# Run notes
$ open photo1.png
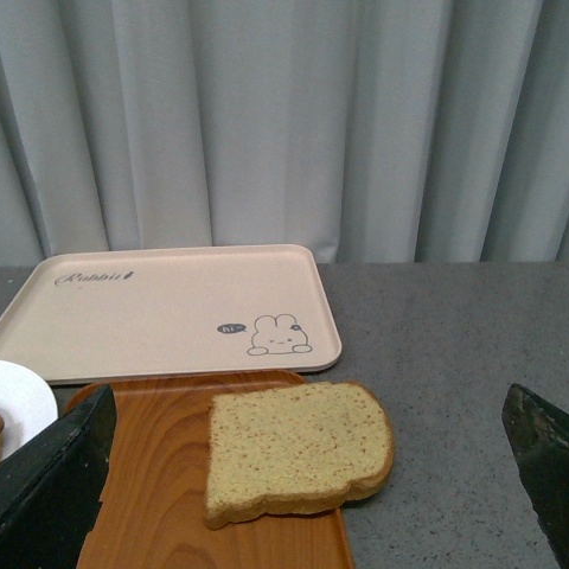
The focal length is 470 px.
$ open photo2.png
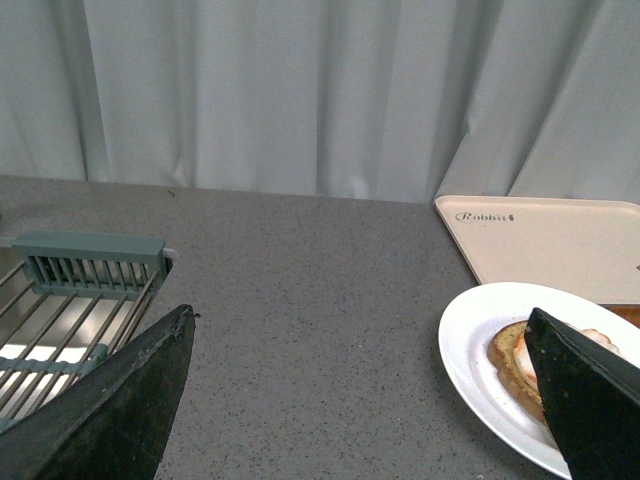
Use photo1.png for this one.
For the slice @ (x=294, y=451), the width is 13.9 centimetres.
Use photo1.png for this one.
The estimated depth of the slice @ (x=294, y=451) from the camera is 35.4 centimetres.
